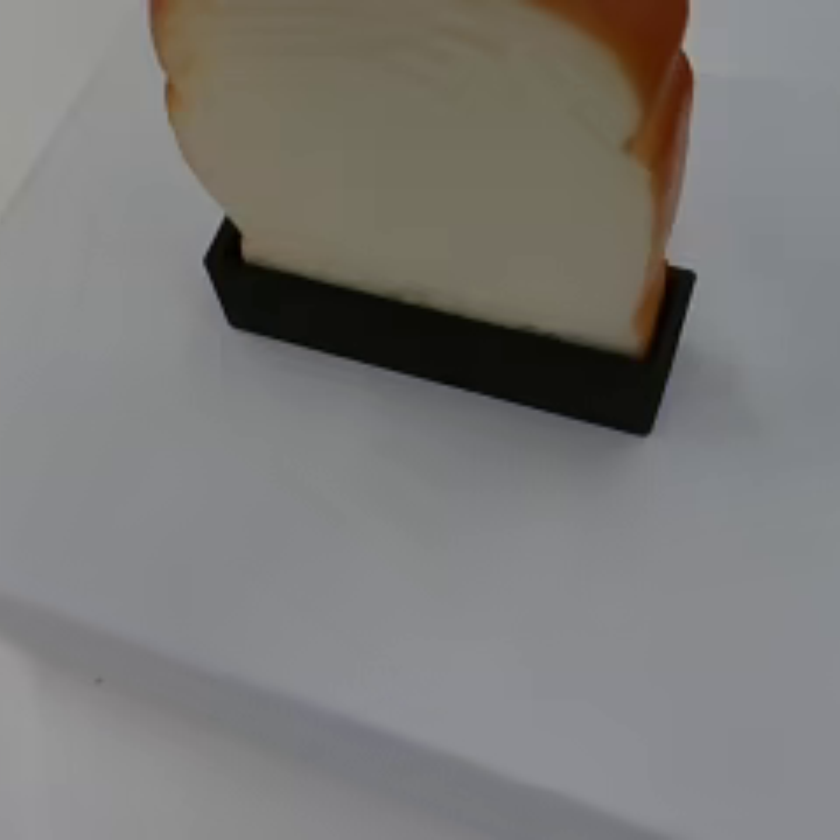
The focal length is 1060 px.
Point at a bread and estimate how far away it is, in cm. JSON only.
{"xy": [435, 148], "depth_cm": 21.7}
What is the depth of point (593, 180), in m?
0.211
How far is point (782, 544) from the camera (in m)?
0.259
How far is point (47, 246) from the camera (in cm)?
32.5
